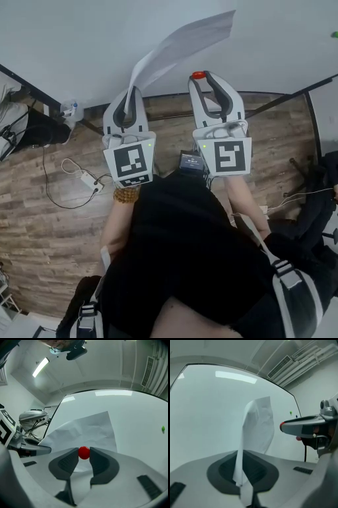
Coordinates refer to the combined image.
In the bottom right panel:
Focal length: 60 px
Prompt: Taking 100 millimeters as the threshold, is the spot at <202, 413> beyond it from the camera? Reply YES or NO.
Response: YES.

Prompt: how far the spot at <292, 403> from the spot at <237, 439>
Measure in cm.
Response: 72 centimeters.

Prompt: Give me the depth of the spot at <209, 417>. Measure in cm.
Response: 18 centimeters.

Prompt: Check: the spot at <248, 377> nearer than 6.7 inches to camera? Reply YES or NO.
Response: NO.

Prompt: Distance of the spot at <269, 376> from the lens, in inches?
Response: 62 inches.

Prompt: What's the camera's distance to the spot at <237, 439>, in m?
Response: 0.22 meters.

